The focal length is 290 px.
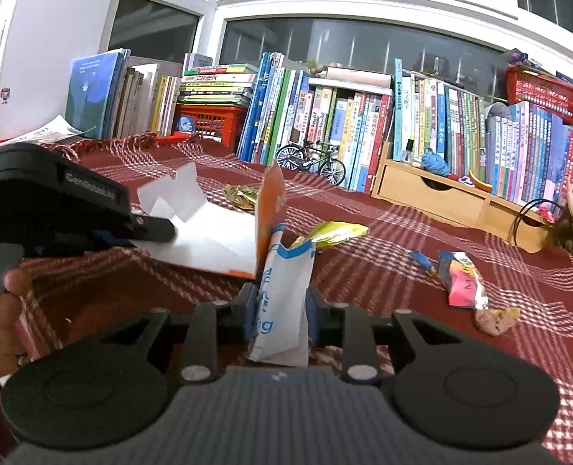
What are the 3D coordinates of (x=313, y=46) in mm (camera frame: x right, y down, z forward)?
(97, -655, 850)

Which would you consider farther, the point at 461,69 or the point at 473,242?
the point at 461,69

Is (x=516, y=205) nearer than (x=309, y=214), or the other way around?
(x=309, y=214)

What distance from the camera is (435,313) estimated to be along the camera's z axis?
0.710 feet

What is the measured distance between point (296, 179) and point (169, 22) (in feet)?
2.617

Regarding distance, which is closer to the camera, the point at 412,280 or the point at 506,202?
the point at 412,280

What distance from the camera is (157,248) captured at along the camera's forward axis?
19.5cm

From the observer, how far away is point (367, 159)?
2.019ft

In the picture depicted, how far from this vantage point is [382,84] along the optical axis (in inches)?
22.42

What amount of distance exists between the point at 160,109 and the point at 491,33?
0.970 metres

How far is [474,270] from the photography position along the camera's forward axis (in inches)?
9.65

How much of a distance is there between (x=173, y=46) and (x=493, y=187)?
3.594ft

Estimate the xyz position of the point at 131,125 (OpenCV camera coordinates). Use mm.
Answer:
(-395, -270, 614)

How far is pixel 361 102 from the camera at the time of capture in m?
0.600

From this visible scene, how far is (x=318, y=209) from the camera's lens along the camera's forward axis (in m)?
0.420

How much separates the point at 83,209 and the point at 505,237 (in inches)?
26.68

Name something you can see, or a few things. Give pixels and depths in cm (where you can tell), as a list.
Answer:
- toy bicycle (310, 162): 66.7 cm
- gold foil (241, 195): 35.4 cm
- wooden drawer box (429, 197): 55.1 cm
- gold-green wrapper (335, 231): 27.6 cm
- blue scrap (422, 260): 27.4 cm
- carton (211, 239)

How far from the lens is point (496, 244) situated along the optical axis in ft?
1.421
